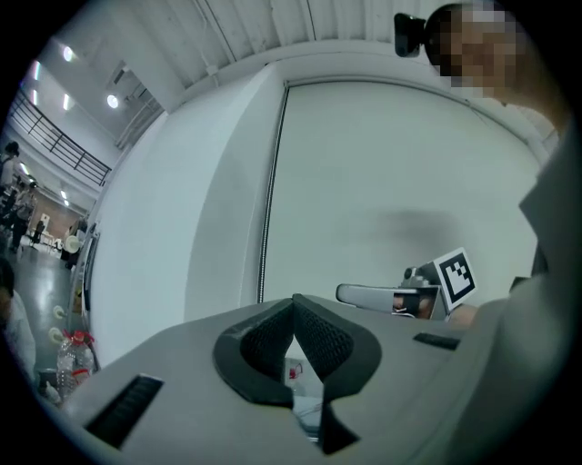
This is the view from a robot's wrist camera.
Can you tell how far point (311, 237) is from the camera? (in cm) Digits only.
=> 36
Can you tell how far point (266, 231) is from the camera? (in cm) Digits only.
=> 40
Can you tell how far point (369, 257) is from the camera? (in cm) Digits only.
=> 31
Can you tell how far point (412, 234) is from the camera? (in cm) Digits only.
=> 30
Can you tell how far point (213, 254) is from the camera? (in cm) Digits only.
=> 23
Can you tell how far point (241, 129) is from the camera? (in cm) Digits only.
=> 31
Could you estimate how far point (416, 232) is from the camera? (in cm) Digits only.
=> 30
